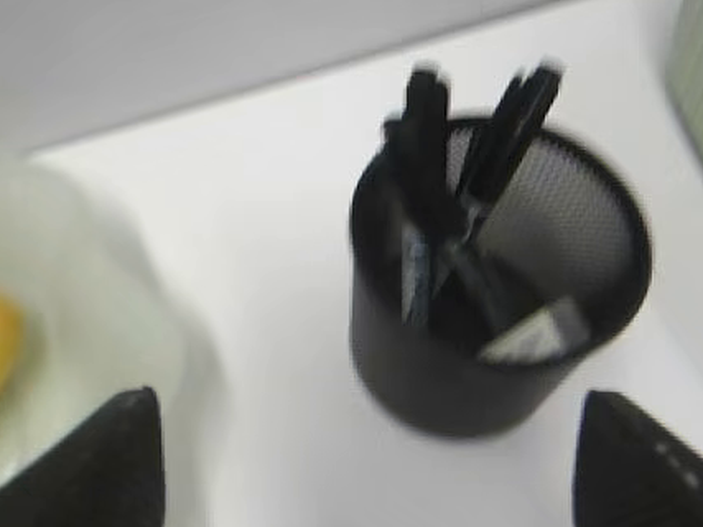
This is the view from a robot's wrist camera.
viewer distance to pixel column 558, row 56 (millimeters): 368
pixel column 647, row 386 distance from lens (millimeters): 297
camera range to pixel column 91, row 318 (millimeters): 256
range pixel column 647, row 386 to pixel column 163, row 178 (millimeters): 203
